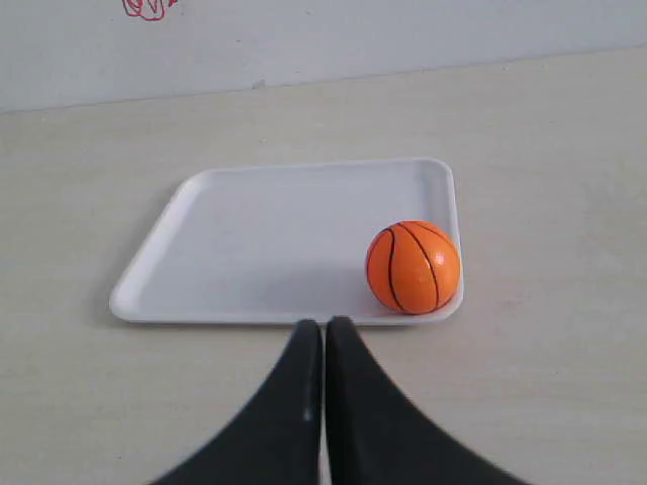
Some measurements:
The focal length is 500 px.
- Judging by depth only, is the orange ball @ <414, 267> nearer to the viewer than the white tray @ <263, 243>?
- yes
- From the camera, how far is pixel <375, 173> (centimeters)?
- That's 47.2 cm.
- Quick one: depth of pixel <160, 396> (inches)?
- Somewhere near 12.6 in.
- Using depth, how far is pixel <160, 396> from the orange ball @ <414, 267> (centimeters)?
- I'd say 18.2 cm.
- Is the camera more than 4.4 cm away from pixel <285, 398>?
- yes
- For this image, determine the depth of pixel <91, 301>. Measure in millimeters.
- The camera is 402 mm from pixel <91, 301>.
